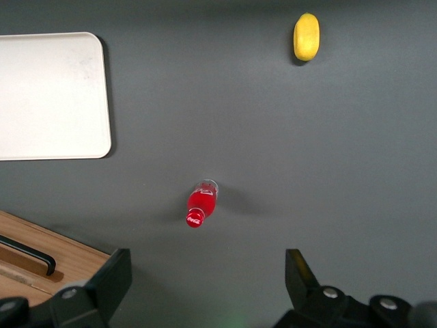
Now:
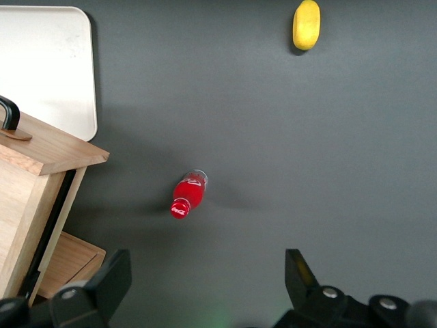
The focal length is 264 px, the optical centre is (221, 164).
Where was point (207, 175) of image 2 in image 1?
[218, 184]
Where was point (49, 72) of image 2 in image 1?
[65, 94]
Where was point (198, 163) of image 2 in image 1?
[209, 173]
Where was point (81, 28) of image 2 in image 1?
[94, 51]
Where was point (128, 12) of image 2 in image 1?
[137, 34]
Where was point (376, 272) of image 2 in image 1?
[387, 271]
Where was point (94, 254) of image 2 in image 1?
hidden
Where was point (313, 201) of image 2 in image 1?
[322, 204]
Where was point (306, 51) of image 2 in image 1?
[307, 62]
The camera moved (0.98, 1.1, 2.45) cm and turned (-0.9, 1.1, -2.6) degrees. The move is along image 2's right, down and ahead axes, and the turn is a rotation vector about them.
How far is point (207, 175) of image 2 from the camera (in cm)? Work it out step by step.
Same point in image 1: (218, 184)
Lens distortion: small
Corrected for the turn = (218, 184) rotated by (0.9, -1.1, 2.6) degrees = (212, 180)
Disparity in x = 212 - 207 = 5 px, too small to triangulate
Depth ≈ 58.4 cm
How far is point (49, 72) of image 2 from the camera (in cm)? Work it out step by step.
Same point in image 1: (65, 94)
Lens distortion: small
Corrected for the turn = (65, 94) rotated by (0.9, -1.1, 2.6) degrees = (61, 81)
Disparity in x = 61 - 49 = 12 px
Pixels from centre = 61 - 221 = -160 px
Depth = (focal length × move right - pixels from centre × move ahead) / disparity = (264 × 0.98 - (-160) × 2.45) / 12 = (258.72 - (-392)) / 12 = 650.72 / 12 = 54.2 cm
